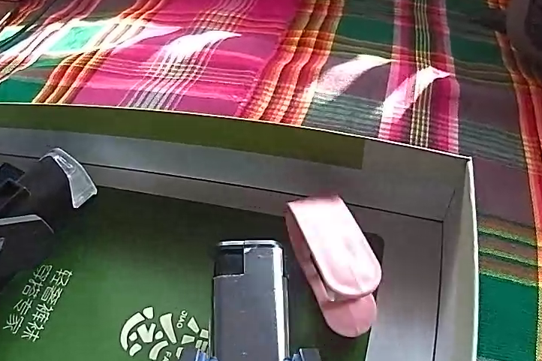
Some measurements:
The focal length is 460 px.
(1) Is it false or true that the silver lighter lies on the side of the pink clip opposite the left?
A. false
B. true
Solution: A
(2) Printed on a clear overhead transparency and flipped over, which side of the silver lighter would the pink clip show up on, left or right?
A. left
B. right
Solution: A
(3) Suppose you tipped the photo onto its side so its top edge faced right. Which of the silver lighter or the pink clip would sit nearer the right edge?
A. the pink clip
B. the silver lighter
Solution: A
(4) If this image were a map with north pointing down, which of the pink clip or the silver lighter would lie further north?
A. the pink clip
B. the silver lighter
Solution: B
